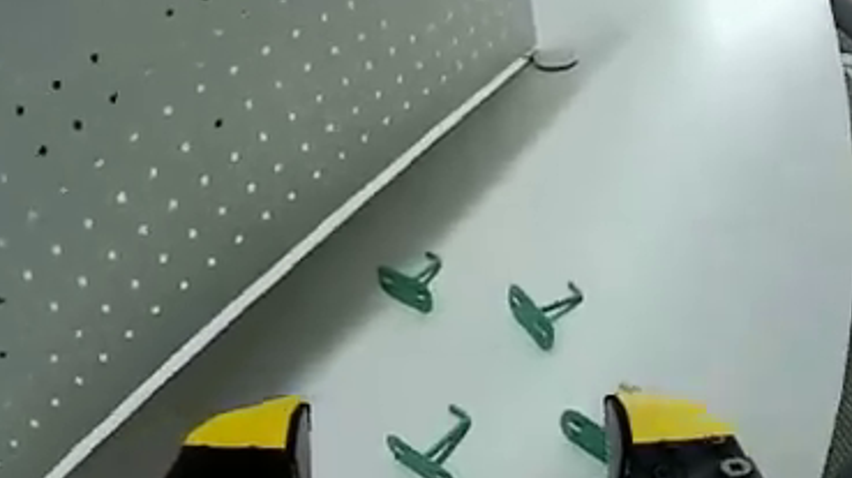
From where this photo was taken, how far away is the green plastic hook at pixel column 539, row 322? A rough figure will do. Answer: Relative to the camera, the green plastic hook at pixel column 539, row 322 sits at a depth of 26 centimeters.
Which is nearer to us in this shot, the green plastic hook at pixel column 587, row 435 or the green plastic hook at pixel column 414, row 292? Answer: Comparing the green plastic hook at pixel column 587, row 435 and the green plastic hook at pixel column 414, row 292, the smaller distance from the camera belongs to the green plastic hook at pixel column 587, row 435.
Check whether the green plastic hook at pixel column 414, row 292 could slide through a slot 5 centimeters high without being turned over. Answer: Yes.
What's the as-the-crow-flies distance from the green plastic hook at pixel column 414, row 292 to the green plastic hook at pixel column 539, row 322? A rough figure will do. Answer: The segment joining the green plastic hook at pixel column 414, row 292 and the green plastic hook at pixel column 539, row 322 has a length of 8 centimeters.
